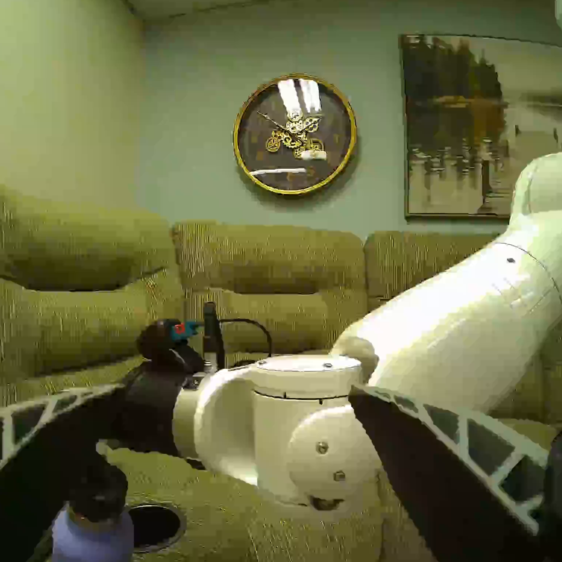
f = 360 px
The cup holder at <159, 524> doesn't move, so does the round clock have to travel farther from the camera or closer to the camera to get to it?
closer
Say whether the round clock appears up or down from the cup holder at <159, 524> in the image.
up
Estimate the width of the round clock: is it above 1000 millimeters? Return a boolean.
False
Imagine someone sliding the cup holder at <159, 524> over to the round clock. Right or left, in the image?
right
